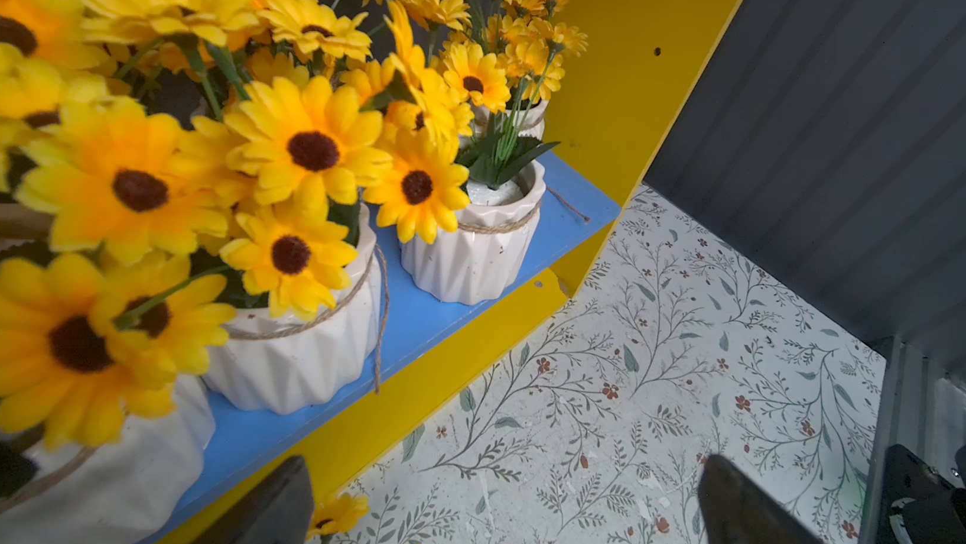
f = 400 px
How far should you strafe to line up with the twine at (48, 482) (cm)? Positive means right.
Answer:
-13.1
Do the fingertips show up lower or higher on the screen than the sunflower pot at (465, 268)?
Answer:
lower
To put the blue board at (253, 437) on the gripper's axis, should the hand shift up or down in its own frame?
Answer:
down
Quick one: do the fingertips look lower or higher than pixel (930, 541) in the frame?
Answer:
higher
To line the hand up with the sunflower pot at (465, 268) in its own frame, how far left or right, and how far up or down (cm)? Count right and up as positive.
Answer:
(-2.3, -3.1)
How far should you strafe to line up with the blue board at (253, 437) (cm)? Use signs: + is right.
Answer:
-12.0
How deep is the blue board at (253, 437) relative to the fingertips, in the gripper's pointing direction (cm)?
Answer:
6.9
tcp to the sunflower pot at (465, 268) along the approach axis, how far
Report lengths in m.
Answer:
0.150
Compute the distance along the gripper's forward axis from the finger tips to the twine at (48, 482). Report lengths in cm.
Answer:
1.1
